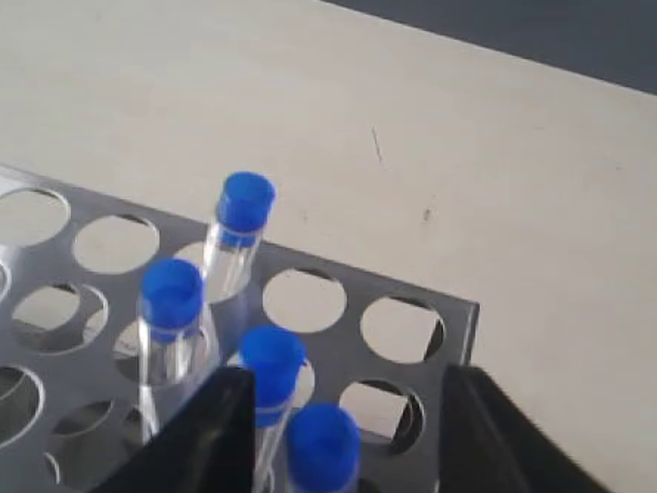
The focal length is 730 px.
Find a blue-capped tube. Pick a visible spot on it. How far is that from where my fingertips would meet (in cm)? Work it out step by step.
Where the fingertips would meet: pixel (351, 417), depth ≈ 12.0 cm
Blue-capped tube: pixel (232, 239), depth ≈ 16.4 cm
Ahead = object depth - fingertip depth = 16.4 - 12.0 = 4.4 cm
Right of the fingertips ≈ -2.7 cm
Down from the fingertips ≈ -2.8 cm
Distance = sqrt(ahead^2 + right^2 + down^2) = sqrt(4.4^2 + (-2.7)^2 + (-2.8)^2) = 5.9 cm
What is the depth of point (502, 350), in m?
0.291
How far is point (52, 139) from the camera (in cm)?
35.1
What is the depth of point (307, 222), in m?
0.332
